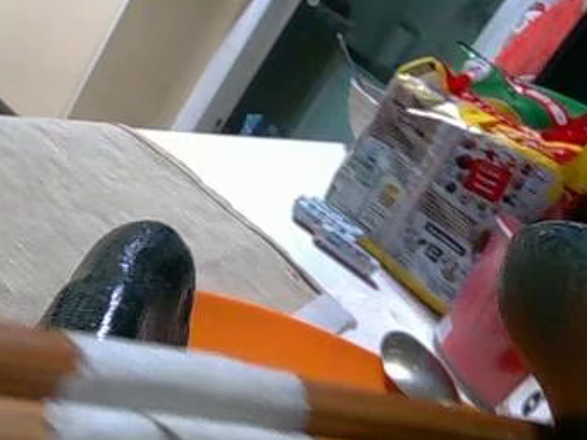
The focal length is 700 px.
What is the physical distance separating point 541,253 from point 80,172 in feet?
0.938

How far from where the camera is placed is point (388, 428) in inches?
2.66

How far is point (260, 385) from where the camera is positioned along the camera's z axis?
2.43 inches

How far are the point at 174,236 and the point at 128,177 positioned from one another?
11.14 inches

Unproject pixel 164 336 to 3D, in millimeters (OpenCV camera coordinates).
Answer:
(-15, 13, 81)

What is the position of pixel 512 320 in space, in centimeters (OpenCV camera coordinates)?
(3.1, 1.4, 9.8)

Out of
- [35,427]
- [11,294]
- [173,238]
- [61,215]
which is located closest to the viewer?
[35,427]

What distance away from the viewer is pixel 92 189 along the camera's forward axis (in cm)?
33.1

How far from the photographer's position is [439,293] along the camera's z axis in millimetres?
472

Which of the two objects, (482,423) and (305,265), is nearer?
(482,423)

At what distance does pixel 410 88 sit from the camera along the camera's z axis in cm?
50.1

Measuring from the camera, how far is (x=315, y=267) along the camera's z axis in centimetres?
42.2

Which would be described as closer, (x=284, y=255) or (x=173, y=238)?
(x=173, y=238)

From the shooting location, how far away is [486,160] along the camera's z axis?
46.3 cm

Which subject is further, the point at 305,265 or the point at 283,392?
the point at 305,265

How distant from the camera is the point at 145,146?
0.422 m

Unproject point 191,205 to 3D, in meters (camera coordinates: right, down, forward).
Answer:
(-0.057, -0.009, 0.386)

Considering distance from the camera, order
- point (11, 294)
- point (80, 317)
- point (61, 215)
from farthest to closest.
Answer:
point (61, 215), point (11, 294), point (80, 317)

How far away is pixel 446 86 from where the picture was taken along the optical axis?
519 millimetres

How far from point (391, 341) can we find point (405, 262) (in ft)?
0.483

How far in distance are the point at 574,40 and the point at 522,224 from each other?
24.8 cm

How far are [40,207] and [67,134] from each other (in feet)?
0.301

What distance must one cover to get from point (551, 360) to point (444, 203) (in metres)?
0.394
